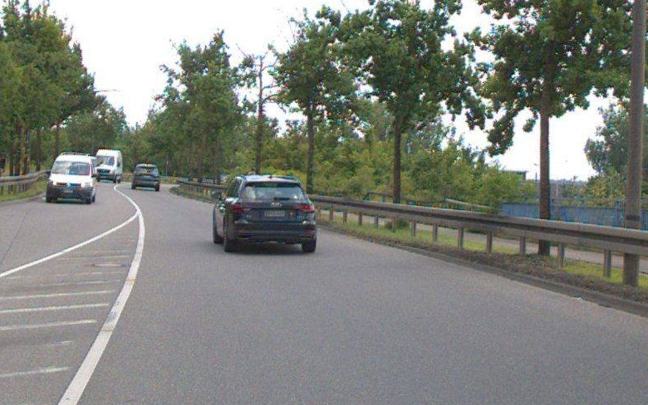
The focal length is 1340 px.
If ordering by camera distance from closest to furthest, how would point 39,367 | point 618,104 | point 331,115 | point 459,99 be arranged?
1. point 39,367
2. point 618,104
3. point 459,99
4. point 331,115

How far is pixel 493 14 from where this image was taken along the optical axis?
79.5 feet

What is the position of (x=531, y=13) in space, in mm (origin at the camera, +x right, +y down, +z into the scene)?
(3636, -3170, 23653)

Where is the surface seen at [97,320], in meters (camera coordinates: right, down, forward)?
(-2.38, 1.18, 14.03)

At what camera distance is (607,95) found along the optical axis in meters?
21.8

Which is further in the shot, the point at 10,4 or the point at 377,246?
the point at 10,4

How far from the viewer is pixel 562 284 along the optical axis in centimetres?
1853

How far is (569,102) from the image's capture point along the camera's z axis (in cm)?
2534

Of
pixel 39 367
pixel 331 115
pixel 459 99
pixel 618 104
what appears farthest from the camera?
pixel 331 115

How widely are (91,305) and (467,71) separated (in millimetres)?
22043

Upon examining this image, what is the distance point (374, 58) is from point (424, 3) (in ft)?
7.28

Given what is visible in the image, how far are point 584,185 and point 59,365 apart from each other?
78.8ft

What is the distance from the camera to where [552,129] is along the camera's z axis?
2328 cm

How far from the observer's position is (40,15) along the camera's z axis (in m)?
68.8

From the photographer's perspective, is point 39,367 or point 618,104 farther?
point 618,104

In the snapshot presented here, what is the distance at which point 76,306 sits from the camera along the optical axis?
605 inches

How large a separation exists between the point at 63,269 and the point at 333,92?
26.1 meters

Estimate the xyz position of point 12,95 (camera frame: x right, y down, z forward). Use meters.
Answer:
(-11.09, -3.63, 47.16)

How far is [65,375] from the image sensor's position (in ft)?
33.9

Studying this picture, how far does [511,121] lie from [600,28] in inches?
137

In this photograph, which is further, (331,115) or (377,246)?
(331,115)

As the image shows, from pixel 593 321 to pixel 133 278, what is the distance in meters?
7.50

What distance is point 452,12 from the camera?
35397 millimetres
